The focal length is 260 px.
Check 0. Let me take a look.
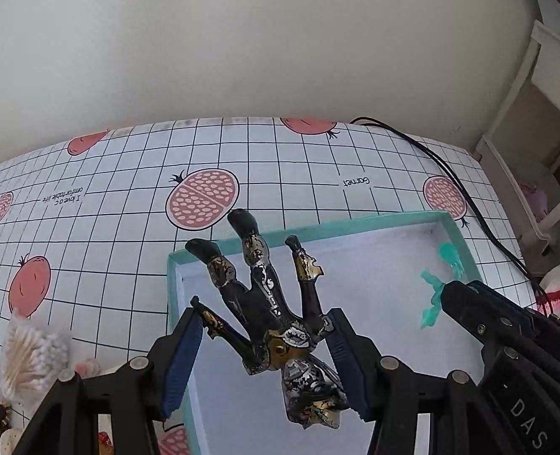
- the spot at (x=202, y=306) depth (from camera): 11 centimetres
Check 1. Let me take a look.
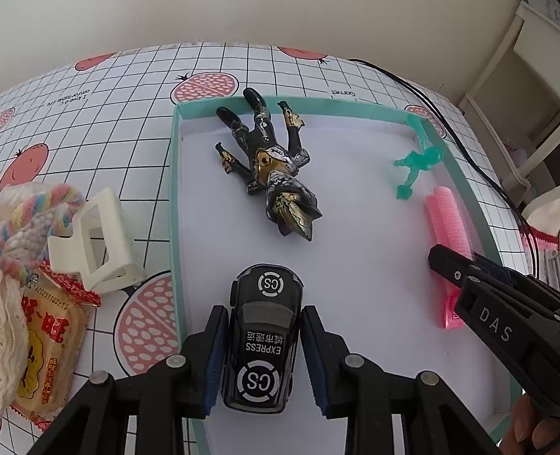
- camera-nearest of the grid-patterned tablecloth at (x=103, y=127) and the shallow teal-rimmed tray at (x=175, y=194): The shallow teal-rimmed tray
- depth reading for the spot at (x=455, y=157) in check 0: 30 centimetres
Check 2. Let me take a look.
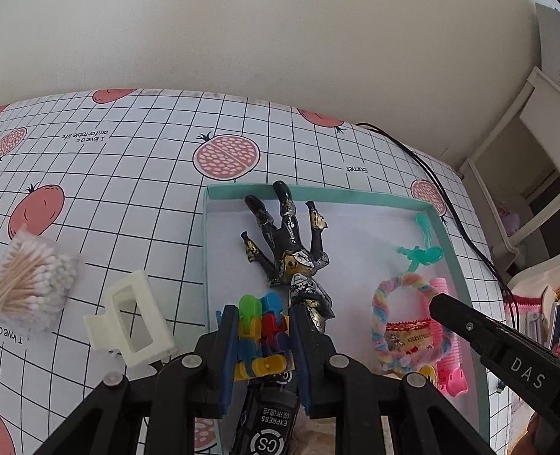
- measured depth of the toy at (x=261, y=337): 12 centimetres
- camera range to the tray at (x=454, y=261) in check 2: 21 centimetres
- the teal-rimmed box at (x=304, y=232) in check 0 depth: 18 centimetres
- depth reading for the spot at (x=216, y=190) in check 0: 23 centimetres
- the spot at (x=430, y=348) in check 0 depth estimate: 16 centimetres
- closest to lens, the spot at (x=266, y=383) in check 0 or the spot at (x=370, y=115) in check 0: The spot at (x=266, y=383) in check 0
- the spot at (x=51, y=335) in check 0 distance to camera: 12 centimetres
